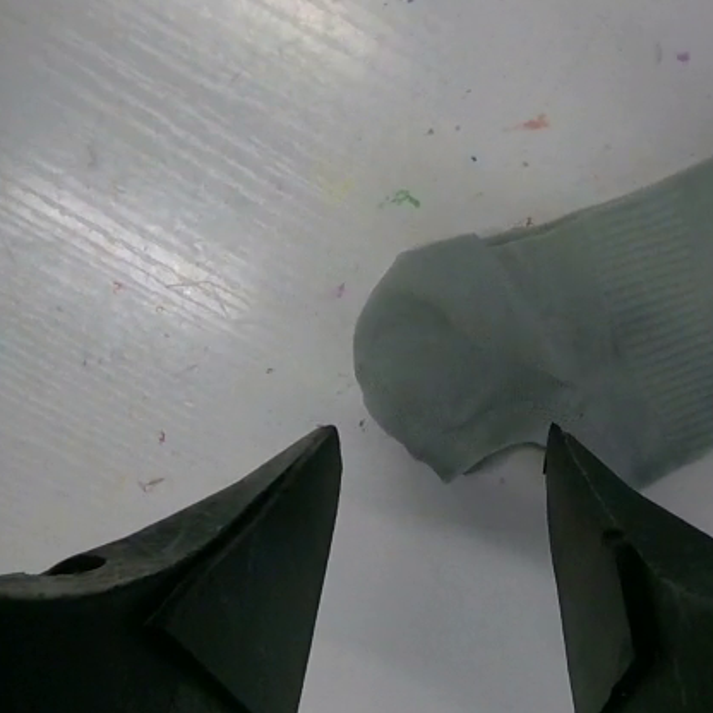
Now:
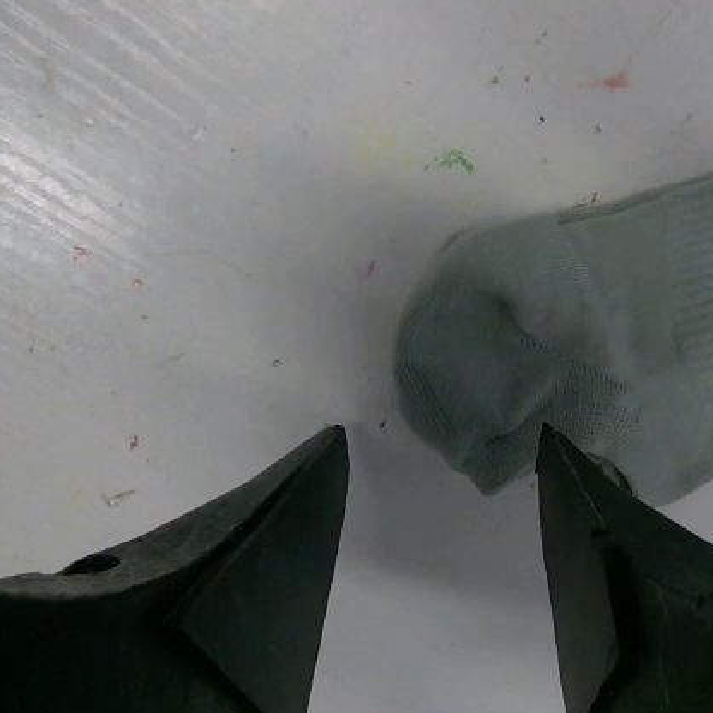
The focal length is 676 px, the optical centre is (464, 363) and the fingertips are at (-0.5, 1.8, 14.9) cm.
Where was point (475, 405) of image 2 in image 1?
[427, 402]
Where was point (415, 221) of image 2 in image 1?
[375, 250]
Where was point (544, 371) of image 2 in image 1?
[487, 371]
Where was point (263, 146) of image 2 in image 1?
[249, 197]
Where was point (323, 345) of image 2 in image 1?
[306, 356]
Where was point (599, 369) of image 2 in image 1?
[540, 369]
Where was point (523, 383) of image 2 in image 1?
[469, 382]
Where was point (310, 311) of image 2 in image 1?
[294, 328]
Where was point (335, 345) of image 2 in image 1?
[316, 355]
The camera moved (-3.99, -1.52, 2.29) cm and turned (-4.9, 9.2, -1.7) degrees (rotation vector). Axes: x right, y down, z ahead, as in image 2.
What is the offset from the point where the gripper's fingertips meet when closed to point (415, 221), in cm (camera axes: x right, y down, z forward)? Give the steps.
In image 1: (375, 250)
Lens distortion: small
Without the rotation = (375, 250) rotated by (4.9, -9.2, 1.7) degrees = (263, 180)
Parallax in x = 263 - 415 = -152 px
Pixels from centre = 263 - 464 = -201 px
Depth = (focal length · move right - pixels from centre · move ahead) / parallax = (676 · (-3.99) - (-201) · 2.29) / (-152) = (-2697.24 - (-460.29)) / (-152) = -2236.95 / (-152) = 14.7 cm
Right of the camera = (x - centre x) · depth / focal length = (415 - 464) · 14.7 / 676 = -1.1 cm
Down from the camera = (y - centre y) · depth / focal length = (221 - 363) · 14.7 / 676 = -3.1 cm
From the fingertips = (right, down, depth) - fingertips = (-1.1, -3.1, 14.7) - (-0.5, 1.8, 14.9) = (-0.6, -4.9, -0.2) cm
Between the fingers? no
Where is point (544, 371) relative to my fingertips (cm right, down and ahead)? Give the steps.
In image 1: (487, 371)
Lens distortion: small
Without the rotation = (487, 371) rotated by (4.9, -9.2, 1.7) degrees = (378, 312)
Parallax in x = 378 - 544 = -166 px
Pixels from centre = 378 - 464 = -86 px
Depth = (focal length · move right - pixels from centre · move ahead) / parallax = (676 · (-3.99) - (-86) · 2.29) / (-166) = (-2697.24 - (-196.94)) / (-166) = -2500.3 / (-166) = 15.1 cm
Right of the camera = (x - centre x) · depth / focal length = (544 - 464) · 15.1 / 676 = 1.8 cm
Down from the camera = (y - centre y) · depth / focal length = (371 - 363) · 15.1 / 676 = 0.2 cm
From the fingertips = (right, down, depth) - fingertips = (1.8, 0.2, 15.1) - (-0.5, 1.8, 14.9) = (2.3, -1.6, 0.2) cm
Between the fingers? maybe
